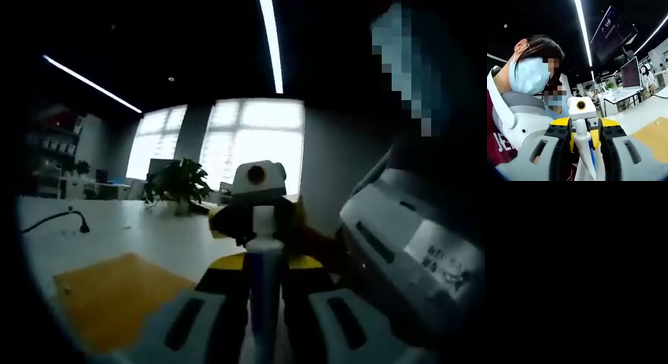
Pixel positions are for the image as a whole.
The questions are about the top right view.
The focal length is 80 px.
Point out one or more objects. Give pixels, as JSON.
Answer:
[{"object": "person", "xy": [531, 73]}, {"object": "small yellow board", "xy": [663, 139]}]

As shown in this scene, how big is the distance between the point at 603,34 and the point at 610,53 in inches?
8.83

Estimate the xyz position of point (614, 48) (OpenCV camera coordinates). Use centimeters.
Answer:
(34.9, -39.6, 60.9)

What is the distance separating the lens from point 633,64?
0.507 m

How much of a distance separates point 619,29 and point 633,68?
358 millimetres

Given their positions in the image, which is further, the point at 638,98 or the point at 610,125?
the point at 638,98

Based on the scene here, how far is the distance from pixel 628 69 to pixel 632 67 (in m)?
0.083

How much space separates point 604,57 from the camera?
2.710 feet

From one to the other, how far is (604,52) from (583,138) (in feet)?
2.937

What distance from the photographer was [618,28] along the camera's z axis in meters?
0.445

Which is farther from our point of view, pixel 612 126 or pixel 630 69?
pixel 630 69

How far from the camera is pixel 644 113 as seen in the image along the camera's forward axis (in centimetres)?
33.6

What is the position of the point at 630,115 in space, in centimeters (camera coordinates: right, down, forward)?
(32.8, 16.7, 40.7)

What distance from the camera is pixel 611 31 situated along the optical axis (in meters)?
0.536

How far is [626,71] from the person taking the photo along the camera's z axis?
66.7cm

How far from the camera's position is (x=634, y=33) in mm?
348

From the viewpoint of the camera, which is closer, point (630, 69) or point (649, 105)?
point (649, 105)

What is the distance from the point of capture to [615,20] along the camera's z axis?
1.366 ft
